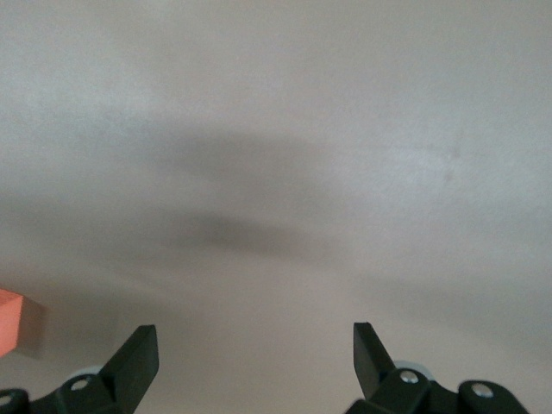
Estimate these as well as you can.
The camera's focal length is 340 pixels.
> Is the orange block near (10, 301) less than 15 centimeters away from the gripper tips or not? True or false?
False
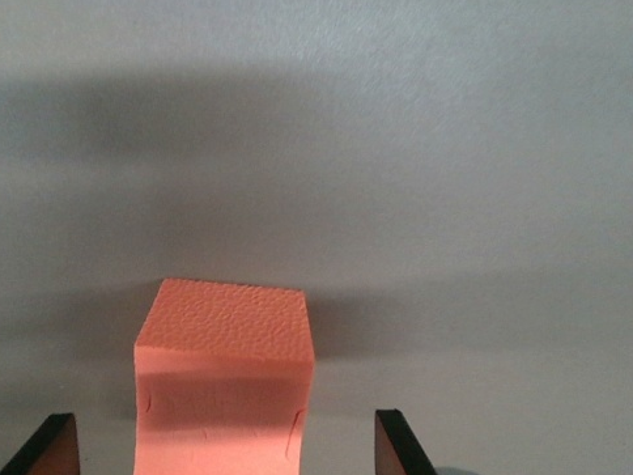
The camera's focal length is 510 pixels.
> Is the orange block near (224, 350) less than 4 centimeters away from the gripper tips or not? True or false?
True
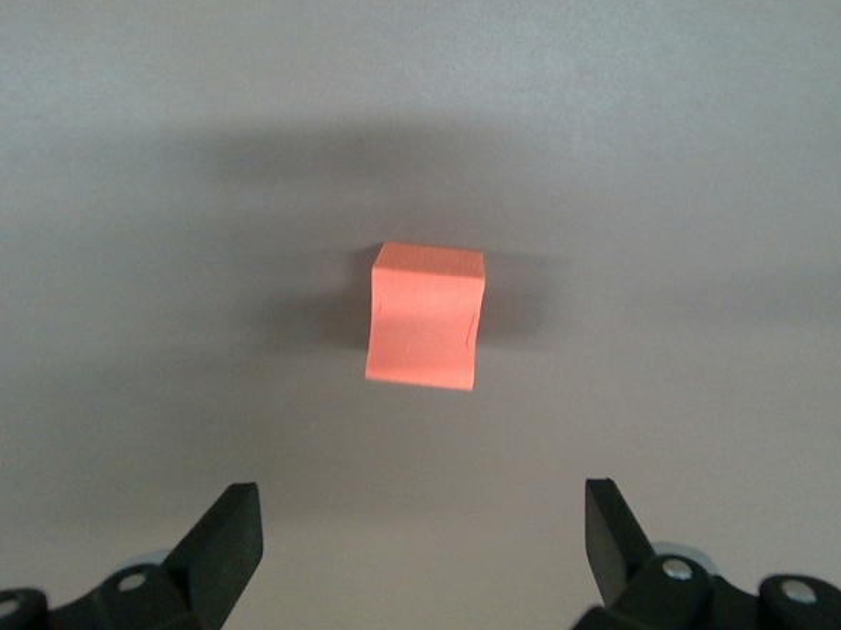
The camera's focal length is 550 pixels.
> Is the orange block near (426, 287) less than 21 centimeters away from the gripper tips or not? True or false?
True
